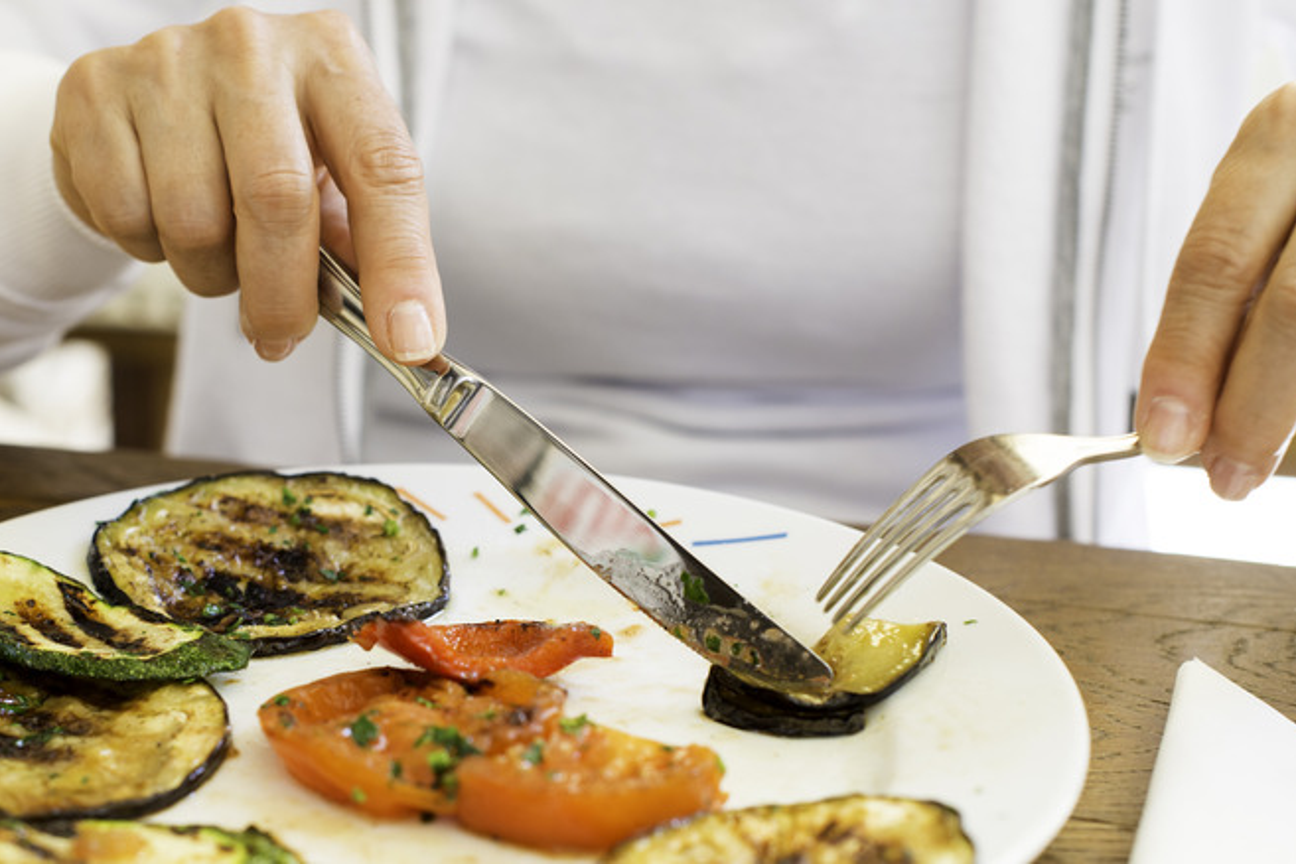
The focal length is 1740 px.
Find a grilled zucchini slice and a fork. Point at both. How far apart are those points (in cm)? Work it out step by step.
Grilled zucchini slice: at (22, 612), depth ~ 36.1 cm
Fork: at (953, 511), depth ~ 34.2 cm
Gap in the image plane ~ 19.0 cm
Depth gap = 36.1 - 34.2 = 1.9 cm
Distance = sqrt(gap in the image plane**2 + depth gap**2) = sqrt(19.0**2 + 1.9**2) = 19.1 cm
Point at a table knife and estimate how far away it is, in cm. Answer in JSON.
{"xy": [588, 509], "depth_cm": 36.9}
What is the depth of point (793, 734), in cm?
34.3
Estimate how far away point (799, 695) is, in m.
0.347
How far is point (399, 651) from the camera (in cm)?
35.0
